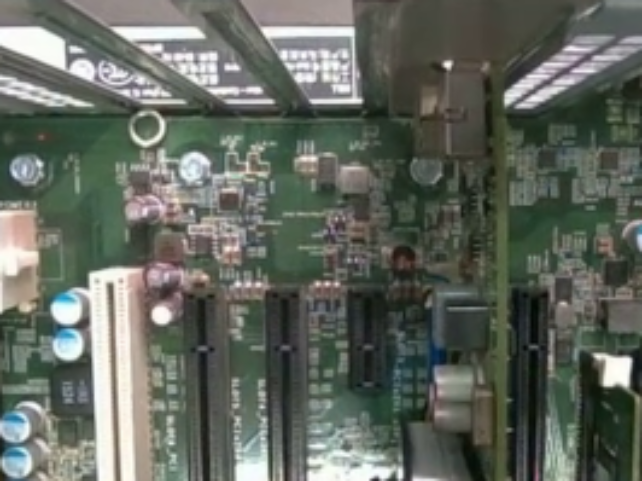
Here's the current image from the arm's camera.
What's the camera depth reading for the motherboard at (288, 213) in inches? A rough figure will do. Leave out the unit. 8
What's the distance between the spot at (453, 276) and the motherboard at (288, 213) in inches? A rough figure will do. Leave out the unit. 2
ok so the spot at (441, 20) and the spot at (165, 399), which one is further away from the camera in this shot spot at (165, 399)
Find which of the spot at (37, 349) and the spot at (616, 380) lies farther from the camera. spot at (37, 349)
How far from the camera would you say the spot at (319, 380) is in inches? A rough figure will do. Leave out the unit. 8
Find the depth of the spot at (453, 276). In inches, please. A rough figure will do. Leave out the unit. 8
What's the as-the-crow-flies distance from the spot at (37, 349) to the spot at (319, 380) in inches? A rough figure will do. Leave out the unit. 3
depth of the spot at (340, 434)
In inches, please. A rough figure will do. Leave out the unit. 8
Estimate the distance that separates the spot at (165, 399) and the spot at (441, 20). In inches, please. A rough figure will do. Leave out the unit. 5
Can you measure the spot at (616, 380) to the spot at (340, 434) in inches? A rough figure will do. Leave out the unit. 3
